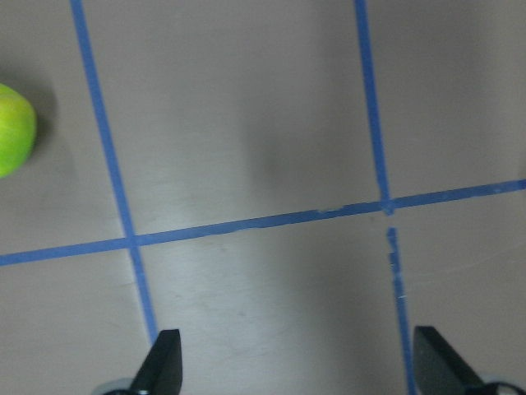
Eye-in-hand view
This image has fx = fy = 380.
- which way to nudge the arm for the green apple, left or right
- left
- Vertically, in the tool's frame, how far is it from the tool tip's line to the green apple in metres?
- 0.109 metres up
- How far in front of the end effector tip, along its axis, is the green apple in metres?
- about 0.155 metres
